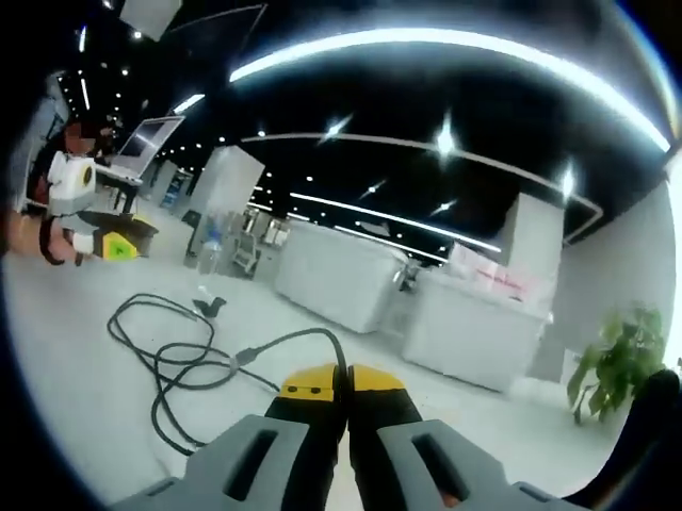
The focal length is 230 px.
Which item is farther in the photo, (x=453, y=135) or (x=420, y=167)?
(x=420, y=167)

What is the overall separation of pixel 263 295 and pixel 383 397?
2.274 feet

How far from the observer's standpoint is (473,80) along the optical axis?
4.625 ft

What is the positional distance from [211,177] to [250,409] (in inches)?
205.69

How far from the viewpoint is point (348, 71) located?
1.923 m

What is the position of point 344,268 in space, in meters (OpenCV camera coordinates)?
(-0.021, 0.037, 0.679)

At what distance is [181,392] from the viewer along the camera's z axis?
0.142 m

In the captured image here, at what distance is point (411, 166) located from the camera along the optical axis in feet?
10.938

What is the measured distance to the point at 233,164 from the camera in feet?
13.679

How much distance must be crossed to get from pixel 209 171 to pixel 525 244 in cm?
589.9

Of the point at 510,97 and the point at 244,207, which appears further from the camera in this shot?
the point at 244,207

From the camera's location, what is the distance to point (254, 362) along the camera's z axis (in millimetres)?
277

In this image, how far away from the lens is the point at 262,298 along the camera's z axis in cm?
64.4

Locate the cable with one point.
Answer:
[303,332]

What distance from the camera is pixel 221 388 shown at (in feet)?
0.609

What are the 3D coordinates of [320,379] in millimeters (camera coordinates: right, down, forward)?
(-14, 53, 87)

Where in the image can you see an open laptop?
(144, 144)

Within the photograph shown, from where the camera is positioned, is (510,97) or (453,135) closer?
(510,97)

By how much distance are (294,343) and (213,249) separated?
0.290 m
